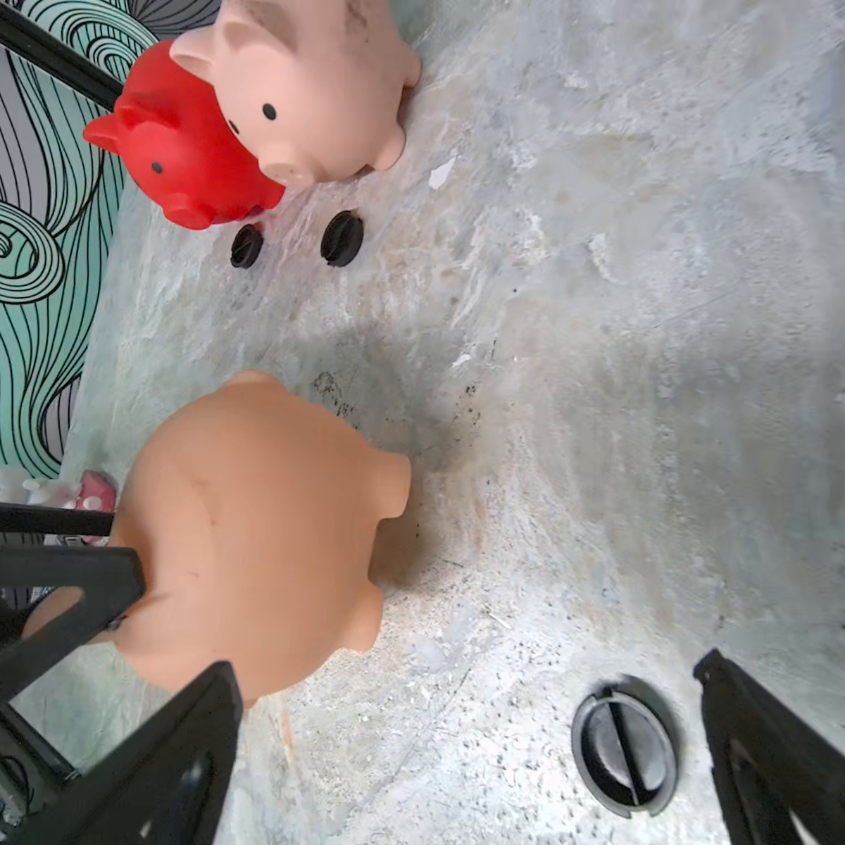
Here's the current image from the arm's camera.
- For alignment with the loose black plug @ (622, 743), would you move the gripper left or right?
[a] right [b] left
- a
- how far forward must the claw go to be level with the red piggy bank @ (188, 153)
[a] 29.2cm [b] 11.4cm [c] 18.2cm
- a
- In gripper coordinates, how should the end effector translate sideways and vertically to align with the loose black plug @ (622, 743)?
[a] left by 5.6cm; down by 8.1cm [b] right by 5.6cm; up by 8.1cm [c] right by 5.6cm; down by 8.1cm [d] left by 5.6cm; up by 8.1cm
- c
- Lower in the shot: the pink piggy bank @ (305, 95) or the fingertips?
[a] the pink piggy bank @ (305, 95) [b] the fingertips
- b
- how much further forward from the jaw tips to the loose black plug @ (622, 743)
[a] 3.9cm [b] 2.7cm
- a
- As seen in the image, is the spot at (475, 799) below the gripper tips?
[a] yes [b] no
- a
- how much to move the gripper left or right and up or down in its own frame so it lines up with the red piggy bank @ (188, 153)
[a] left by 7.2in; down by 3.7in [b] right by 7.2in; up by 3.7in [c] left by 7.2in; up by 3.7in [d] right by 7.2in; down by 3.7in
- c
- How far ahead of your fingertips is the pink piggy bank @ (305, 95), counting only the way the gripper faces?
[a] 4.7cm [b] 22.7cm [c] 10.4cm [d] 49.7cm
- b
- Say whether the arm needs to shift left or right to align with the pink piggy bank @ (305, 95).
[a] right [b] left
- b
